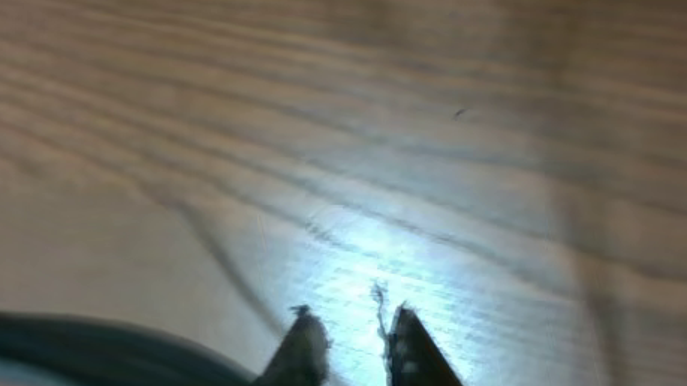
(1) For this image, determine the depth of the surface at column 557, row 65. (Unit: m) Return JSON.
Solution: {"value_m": 0.168}
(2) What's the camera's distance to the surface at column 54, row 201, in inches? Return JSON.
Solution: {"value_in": 10.4}
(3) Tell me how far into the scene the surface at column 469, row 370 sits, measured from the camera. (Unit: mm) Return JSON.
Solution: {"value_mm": 215}
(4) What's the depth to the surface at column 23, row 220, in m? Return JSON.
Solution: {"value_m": 0.277}
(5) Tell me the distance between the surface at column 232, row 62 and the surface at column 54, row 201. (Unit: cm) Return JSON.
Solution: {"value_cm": 13.8}
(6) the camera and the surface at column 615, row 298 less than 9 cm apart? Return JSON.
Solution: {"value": false}
